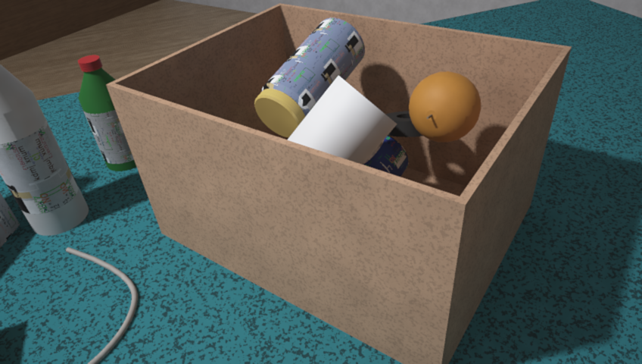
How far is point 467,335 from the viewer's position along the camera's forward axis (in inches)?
19.08

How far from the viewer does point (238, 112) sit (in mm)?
685

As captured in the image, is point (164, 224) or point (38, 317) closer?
point (38, 317)

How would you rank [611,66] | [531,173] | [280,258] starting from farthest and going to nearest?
[611,66] > [531,173] > [280,258]

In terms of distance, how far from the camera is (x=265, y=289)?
552 millimetres

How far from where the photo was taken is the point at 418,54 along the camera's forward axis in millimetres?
604

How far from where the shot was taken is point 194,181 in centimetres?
51.0

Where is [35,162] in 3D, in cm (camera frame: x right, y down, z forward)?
(-35.8, -2.4, 59.3)

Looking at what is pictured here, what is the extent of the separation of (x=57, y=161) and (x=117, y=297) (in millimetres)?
204

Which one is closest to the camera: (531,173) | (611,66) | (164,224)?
(531,173)

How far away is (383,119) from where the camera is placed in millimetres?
455

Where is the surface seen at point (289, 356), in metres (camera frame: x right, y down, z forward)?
(-0.032, 0.177, 0.480)

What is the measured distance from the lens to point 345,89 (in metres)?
0.453

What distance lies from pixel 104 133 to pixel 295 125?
1.203 feet

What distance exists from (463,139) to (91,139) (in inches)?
25.53

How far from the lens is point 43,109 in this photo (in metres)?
0.969

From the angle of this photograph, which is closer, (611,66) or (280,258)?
(280,258)

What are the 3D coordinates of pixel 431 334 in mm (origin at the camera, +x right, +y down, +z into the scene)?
(96, 133, 413)

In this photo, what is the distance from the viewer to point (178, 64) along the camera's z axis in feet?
1.876

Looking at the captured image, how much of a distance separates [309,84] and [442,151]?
0.241 metres

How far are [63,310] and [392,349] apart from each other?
379mm

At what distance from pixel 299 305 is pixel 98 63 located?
0.461 metres

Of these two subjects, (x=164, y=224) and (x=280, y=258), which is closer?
(x=280, y=258)
